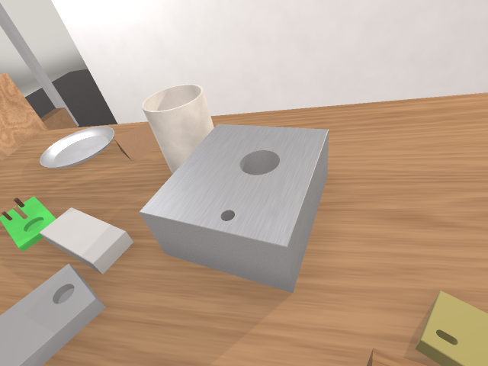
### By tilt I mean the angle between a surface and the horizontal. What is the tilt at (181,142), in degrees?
90 degrees.

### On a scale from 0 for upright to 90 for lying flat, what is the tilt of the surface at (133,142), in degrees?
64 degrees.

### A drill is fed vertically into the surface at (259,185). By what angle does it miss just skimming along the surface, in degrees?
90 degrees.

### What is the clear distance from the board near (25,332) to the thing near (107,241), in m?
0.010 m.

